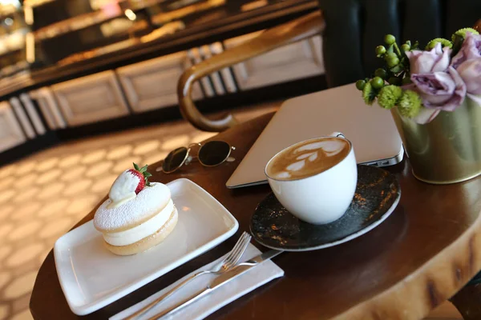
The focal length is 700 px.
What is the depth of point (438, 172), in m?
0.772
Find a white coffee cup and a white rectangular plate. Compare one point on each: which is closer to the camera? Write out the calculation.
White coffee cup: at (318, 190), depth ≈ 72.1 cm
White rectangular plate: at (137, 270), depth ≈ 80.0 cm
Depths: 72.1 < 80.0
Closer to the camera: white coffee cup
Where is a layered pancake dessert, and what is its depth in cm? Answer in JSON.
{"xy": [135, 214], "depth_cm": 83.9}
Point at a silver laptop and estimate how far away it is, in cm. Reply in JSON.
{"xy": [321, 124], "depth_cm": 97.0}
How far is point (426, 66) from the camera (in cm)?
71.9
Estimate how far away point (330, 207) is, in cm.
73.3
